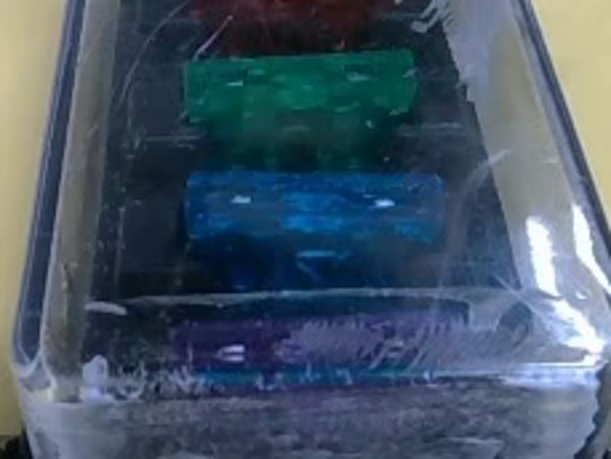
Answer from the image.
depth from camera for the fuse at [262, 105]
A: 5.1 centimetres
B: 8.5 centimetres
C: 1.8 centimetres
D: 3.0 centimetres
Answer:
B: 8.5 centimetres
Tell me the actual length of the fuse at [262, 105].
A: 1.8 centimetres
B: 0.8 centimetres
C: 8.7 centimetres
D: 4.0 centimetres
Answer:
A: 1.8 centimetres
